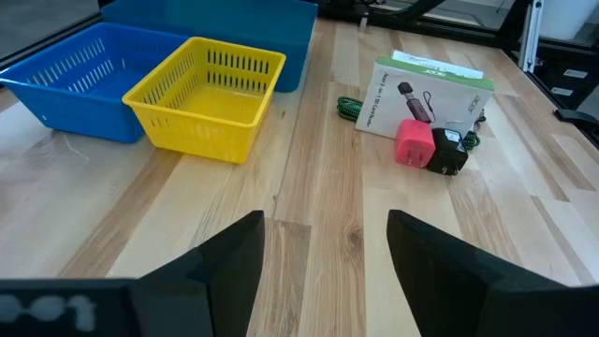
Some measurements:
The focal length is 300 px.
- Which side, left or right, should the arm veer to avoid clipping the black adapter seen at (449, 155)?
- Left.
- Would shifting the gripper slightly rightward, as seen by the camera, bring it nearer to the red-pink block seen at (415, 141)?
- Yes.
